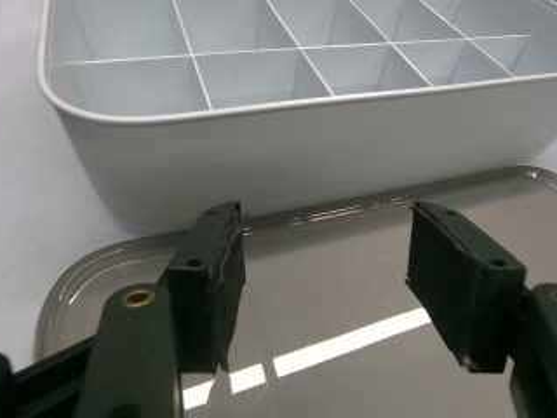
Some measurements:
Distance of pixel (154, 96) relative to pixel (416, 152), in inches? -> About 5.7 inches.
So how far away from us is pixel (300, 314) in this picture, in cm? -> About 17.3 centimetres.
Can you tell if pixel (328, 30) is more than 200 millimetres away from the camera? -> Yes.
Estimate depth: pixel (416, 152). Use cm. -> 20.0 centimetres from the camera.
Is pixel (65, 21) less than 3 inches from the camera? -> No.
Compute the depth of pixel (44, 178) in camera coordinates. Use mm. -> The camera is 211 millimetres from pixel (44, 178).
